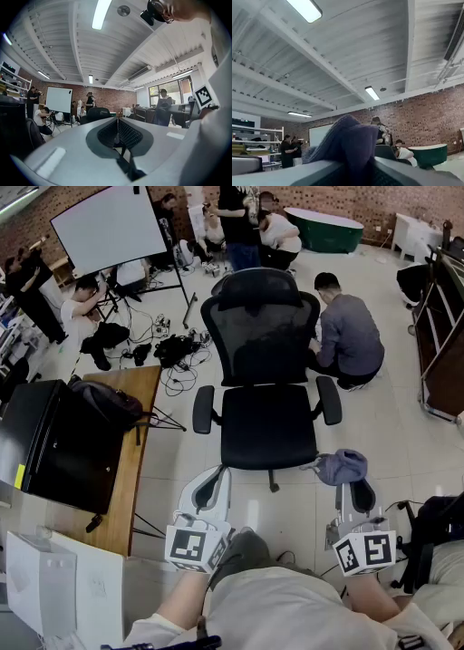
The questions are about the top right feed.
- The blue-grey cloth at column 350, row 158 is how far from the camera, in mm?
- 84 mm
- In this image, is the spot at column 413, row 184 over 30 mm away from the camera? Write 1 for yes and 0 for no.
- 1
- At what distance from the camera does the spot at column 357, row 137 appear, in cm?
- 8.7 cm
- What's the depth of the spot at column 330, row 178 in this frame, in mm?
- 67 mm
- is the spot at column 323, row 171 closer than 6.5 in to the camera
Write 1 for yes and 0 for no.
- 1
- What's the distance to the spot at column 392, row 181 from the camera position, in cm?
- 5.7 cm
